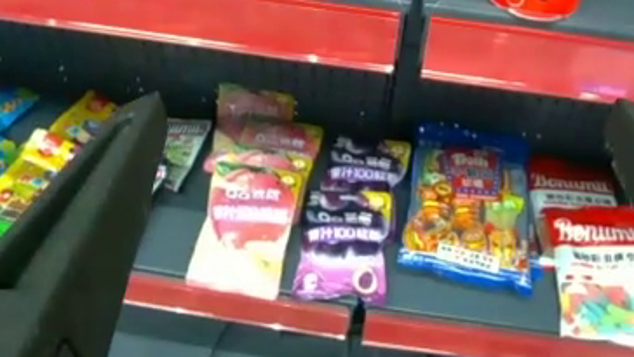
Could you figure out which of pixel [375, 6] and pixel [173, 255] is farther away?
pixel [173, 255]
Depth-wise, which is further back, pixel [281, 202] or pixel [108, 9]?
pixel [281, 202]
Estimate the camera's range to pixel [497, 53]. Report lengths in mm.
353 mm
